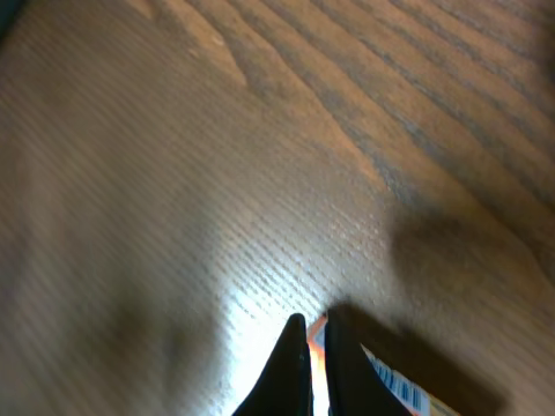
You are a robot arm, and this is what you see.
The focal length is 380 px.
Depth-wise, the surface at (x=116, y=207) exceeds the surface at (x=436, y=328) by 1.8 in.
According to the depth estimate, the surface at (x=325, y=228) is 6.1 in from the camera.
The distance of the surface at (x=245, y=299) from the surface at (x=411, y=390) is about 3.0 in.
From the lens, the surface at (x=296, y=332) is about 3.2 in away.
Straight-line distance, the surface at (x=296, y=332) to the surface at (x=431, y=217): 3.4 in.
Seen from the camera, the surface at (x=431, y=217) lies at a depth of 5.6 in.
